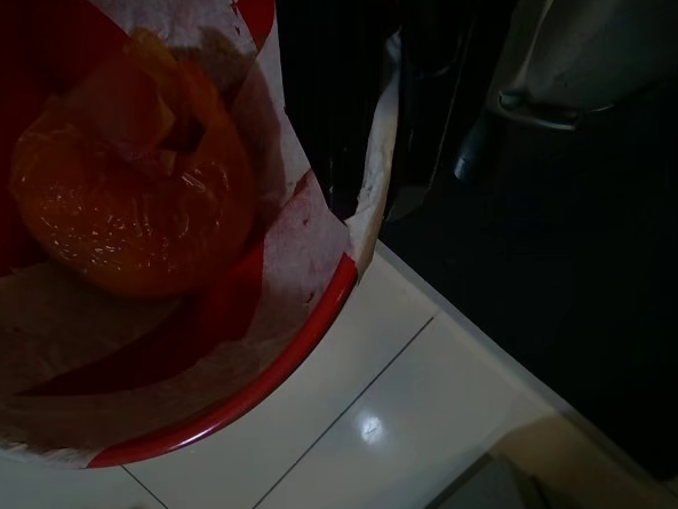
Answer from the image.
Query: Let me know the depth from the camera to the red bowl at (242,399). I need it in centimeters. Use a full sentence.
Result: The estimated depth of the red bowl at (242,399) from the camera is 11.7 cm.
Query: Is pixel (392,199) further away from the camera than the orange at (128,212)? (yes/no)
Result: No
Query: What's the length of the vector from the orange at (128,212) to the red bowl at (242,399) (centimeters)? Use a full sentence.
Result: The Euclidean distance from the orange at (128,212) to the red bowl at (242,399) measures 8.5 cm.
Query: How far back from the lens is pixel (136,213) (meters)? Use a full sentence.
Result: From the lens, pixel (136,213) is about 0.162 m away.
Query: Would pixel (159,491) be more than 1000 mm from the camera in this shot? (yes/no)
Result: No
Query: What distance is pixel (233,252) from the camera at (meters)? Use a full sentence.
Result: The camera sees pixel (233,252) at a depth of 0.186 m.
